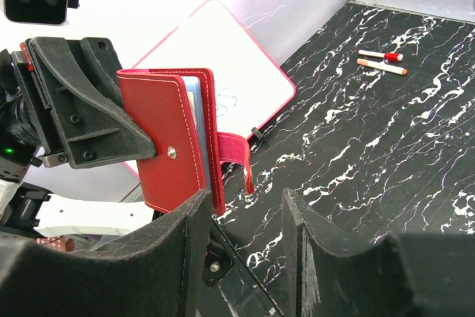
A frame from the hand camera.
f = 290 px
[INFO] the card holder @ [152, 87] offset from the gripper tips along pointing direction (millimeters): 62
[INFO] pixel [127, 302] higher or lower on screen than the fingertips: lower
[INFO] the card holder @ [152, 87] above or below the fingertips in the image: above
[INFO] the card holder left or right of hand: left
